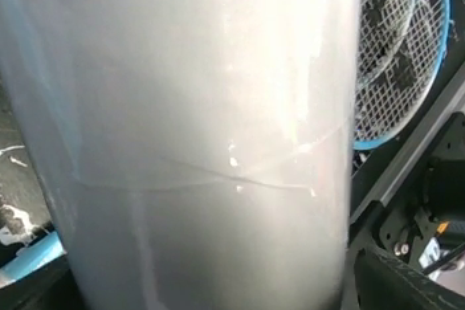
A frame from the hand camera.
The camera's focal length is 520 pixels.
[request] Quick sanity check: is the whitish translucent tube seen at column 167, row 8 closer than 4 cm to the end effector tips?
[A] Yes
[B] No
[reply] [B]
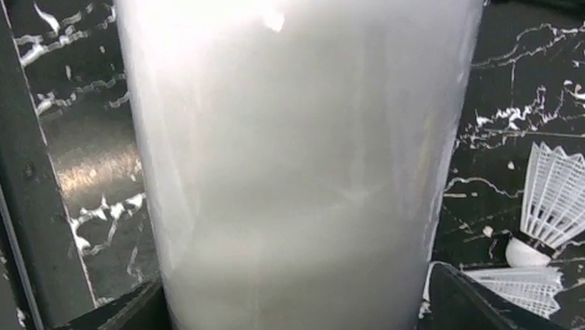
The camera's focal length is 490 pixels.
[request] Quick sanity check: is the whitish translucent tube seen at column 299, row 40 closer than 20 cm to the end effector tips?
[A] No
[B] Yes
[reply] [B]
